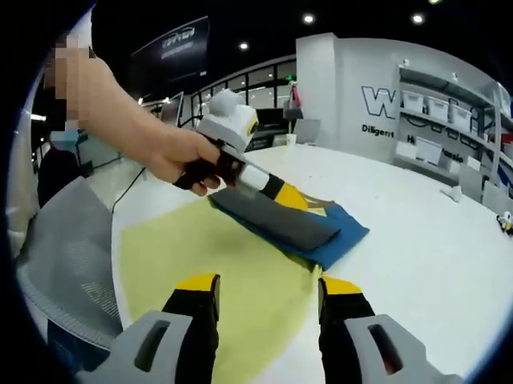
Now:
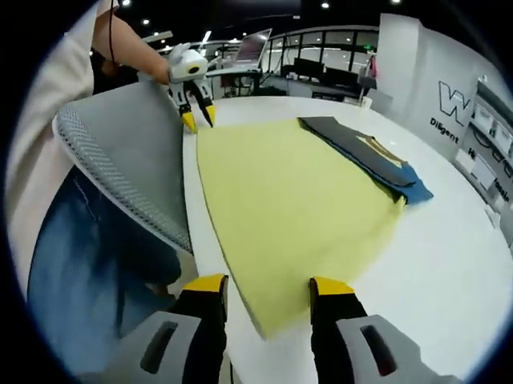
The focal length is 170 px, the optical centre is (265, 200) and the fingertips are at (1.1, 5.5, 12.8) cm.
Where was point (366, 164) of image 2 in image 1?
[277, 234]
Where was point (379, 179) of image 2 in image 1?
[290, 251]
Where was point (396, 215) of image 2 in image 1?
[309, 292]
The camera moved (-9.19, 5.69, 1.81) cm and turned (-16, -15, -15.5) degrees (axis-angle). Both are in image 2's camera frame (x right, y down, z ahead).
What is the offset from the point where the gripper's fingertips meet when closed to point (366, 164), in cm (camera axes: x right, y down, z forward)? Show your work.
Same point in image 1: (277, 234)
Lens distortion: too large to triangulate
Estimated depth ≈ 26.0 cm
Right of the camera ≈ 18.0 cm
Down from the camera ≈ -6.4 cm
Offset = (right, down, depth) - fingertips = (18.0, -6.4, 26.0) - (1.1, 5.5, 12.8) = (16.9, -11.9, 13.2) cm
If I closed now, would that point be between the fingertips? no
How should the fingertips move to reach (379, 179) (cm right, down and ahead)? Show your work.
Same point in image 1: (290, 251)
Lens distortion: too large to triangulate
Estimated depth ≈ 22.7 cm
Right of the camera ≈ 18.2 cm
Down from the camera ≈ -3.3 cm
Offset = (right, down, depth) - fingertips = (18.2, -3.3, 22.7) - (1.1, 5.5, 12.8) = (17.1, -8.8, 9.9) cm
If I closed now, would that point be between the fingertips? no
